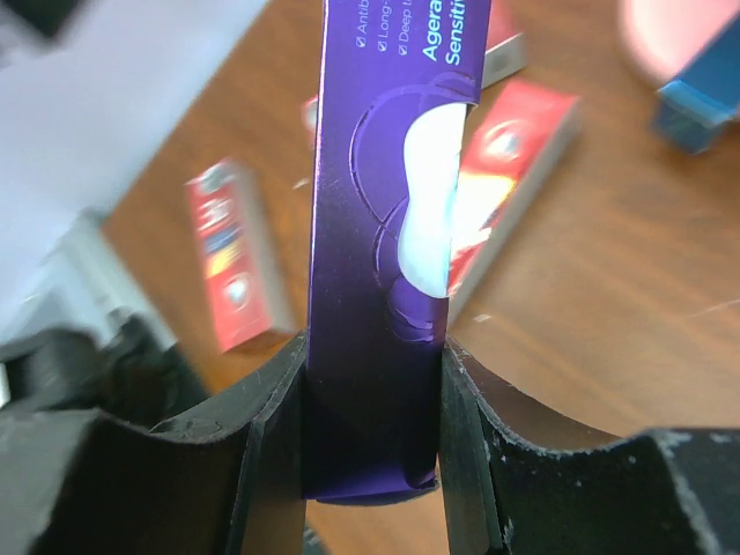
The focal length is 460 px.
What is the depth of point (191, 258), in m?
0.51
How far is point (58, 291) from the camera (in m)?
0.58
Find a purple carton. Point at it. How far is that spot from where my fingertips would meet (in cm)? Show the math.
Where the fingertips would meet: at (375, 339), depth ≈ 14.9 cm
Purple carton: at (401, 60), depth ≈ 10.7 cm
Forward = object depth - fingertip depth = 10.7 - 14.9 = -4.2 cm
Right of the fingertips ≈ 0.7 cm
Down from the fingertips ≈ -7.1 cm
Total distance = √(forward² + right² + down²) = √((-4.2)² + 0.7² + (-7.1)²) = 8.3 cm
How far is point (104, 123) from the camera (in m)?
0.55
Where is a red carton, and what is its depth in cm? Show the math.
Pixel: (250, 309)
Edges: (201, 265), (271, 246)
Size in pixels = √((271 - 201)² + (265 - 246)²) = 73 px
Actual size ≈ 7.0 cm
Depth = focal length · actual size / size in pixels = 460 · 7.0 / 73 = 44.1 cm
